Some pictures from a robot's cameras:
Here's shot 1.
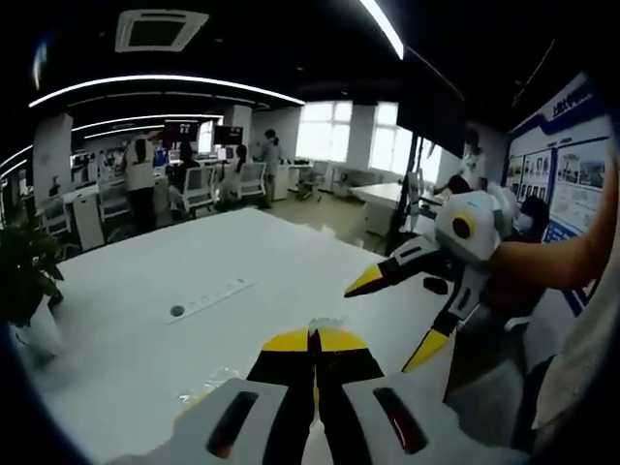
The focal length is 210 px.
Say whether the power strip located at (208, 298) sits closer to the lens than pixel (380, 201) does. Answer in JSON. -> {"result": true}
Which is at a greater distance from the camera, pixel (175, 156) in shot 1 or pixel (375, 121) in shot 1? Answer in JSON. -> {"result": "pixel (375, 121) in shot 1"}
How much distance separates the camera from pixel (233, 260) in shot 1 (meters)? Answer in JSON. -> {"result_m": 0.67}
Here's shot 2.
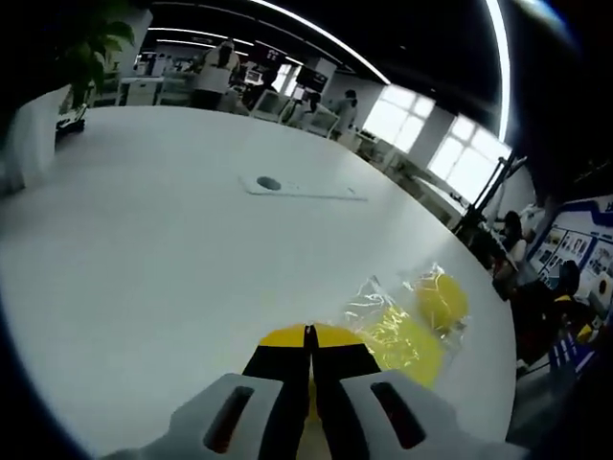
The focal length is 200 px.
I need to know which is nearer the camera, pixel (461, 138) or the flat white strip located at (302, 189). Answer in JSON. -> {"result": "flat white strip located at (302, 189)"}
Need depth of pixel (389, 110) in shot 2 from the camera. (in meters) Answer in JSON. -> {"result_m": 4.51}
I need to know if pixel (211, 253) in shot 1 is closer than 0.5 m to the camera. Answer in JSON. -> {"result": false}
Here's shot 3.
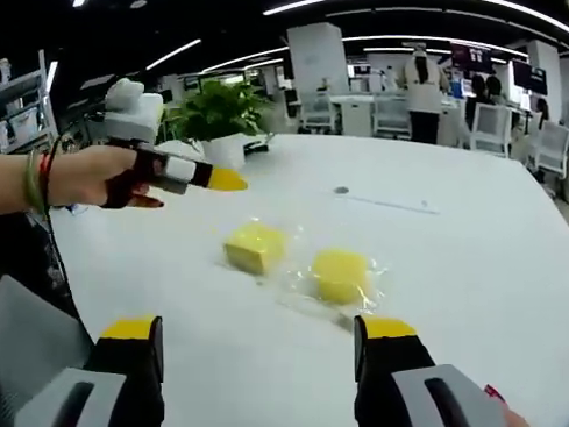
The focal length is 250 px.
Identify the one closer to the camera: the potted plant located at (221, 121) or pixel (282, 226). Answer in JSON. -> {"result": "pixel (282, 226)"}
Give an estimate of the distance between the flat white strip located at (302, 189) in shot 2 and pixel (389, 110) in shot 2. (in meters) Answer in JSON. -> {"result_m": 5.66}
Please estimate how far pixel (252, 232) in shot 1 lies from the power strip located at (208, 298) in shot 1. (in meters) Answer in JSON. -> {"result_m": 0.47}
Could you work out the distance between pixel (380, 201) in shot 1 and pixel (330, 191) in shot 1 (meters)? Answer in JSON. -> {"result_m": 3.09}
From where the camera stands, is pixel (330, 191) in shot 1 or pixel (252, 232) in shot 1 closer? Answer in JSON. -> {"result": "pixel (252, 232) in shot 1"}
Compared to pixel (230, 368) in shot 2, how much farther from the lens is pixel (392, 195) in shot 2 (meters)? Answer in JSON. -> {"result_m": 0.53}
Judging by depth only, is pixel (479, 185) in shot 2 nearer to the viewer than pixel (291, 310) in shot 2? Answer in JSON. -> {"result": false}
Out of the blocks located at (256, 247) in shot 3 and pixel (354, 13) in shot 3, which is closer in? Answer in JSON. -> {"result": "blocks located at (256, 247) in shot 3"}
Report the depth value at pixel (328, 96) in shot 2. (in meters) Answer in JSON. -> {"result_m": 5.74}
